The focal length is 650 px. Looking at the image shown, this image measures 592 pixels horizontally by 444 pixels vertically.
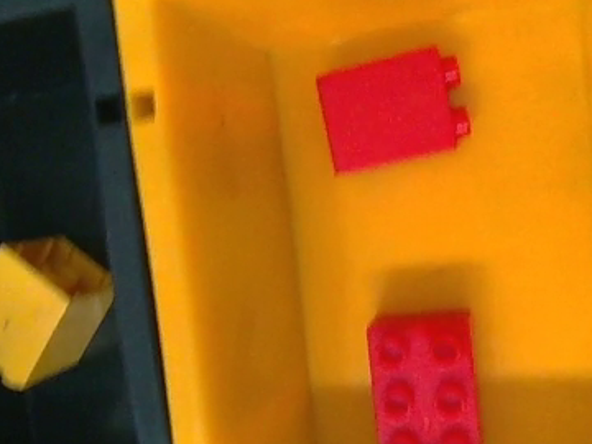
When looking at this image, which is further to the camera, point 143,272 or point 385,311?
point 385,311

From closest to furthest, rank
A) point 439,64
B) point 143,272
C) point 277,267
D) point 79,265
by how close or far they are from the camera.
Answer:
point 143,272
point 439,64
point 277,267
point 79,265

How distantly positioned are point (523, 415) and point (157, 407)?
0.394ft

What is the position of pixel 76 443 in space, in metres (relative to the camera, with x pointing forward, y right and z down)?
(0.260, -0.088, 0.089)

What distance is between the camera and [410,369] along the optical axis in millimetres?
196

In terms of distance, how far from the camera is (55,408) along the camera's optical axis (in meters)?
0.261

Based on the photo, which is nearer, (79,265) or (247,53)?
(247,53)

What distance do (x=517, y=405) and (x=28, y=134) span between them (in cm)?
20.4

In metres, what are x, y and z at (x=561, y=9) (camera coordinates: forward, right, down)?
(0.192, 0.080, -0.064)

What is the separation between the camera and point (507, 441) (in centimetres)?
20.8

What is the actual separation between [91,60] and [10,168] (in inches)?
4.70

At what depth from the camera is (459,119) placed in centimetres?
19.2

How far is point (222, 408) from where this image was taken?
0.545ft

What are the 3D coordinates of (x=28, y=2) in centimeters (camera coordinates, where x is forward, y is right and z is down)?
(16.3, -6.5, -5.3)

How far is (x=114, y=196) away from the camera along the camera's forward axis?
0.519 feet

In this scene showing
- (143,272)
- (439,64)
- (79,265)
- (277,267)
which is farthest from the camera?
(79,265)

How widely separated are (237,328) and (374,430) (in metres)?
0.075

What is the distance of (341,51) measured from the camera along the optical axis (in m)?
0.214

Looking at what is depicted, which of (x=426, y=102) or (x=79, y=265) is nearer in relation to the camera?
(x=426, y=102)

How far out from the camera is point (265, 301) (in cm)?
19.8

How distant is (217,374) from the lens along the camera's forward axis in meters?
0.166

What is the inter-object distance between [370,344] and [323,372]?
0.032 meters
